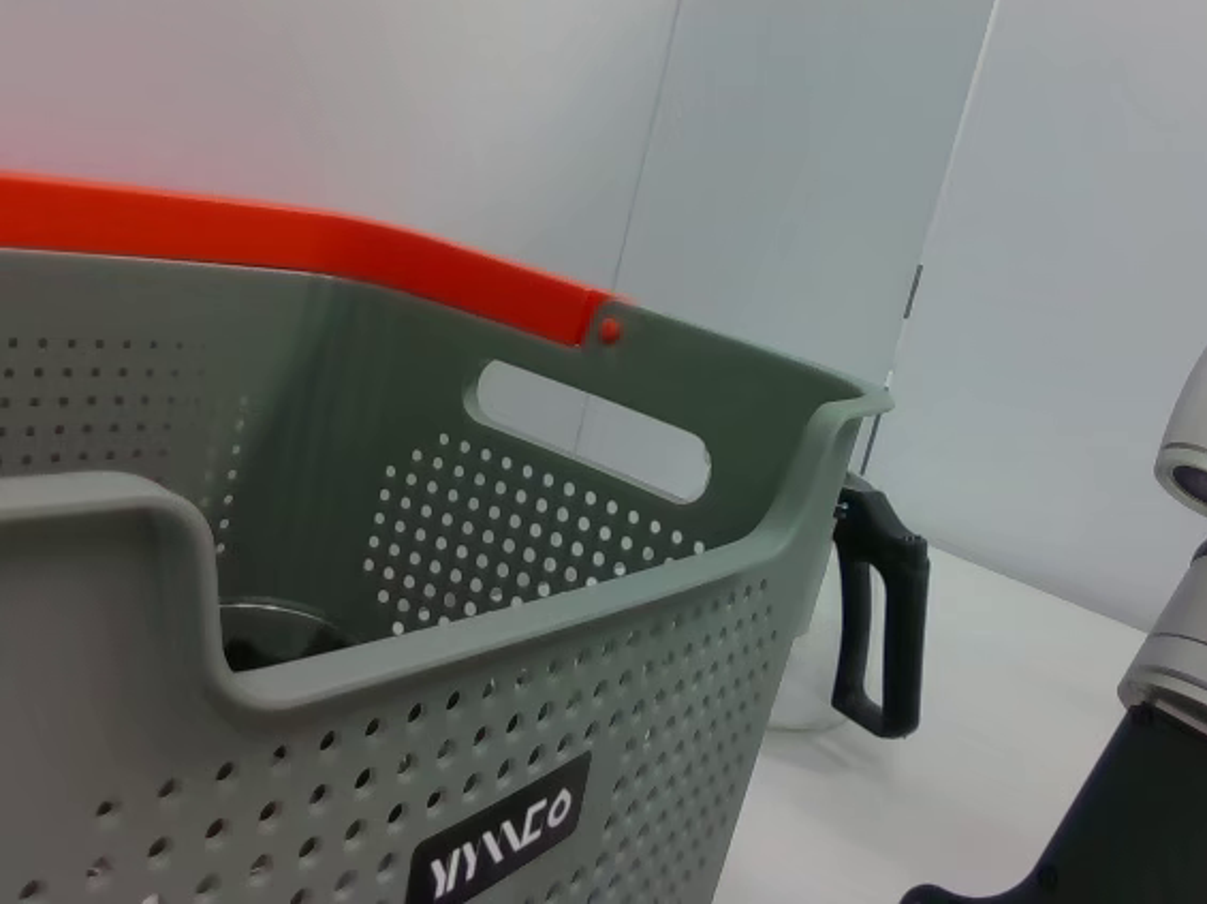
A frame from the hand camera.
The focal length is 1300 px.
1. Suppose a caption reads 'the black handle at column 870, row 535 appears on the right side of the orange strip'. Is the caption in error? Return JSON.
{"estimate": "no"}
2. To make the orange strip bump the black handle by a sideways shove, should the shove go rightward or leftward, as the camera sees it? Return JSON.
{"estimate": "rightward"}
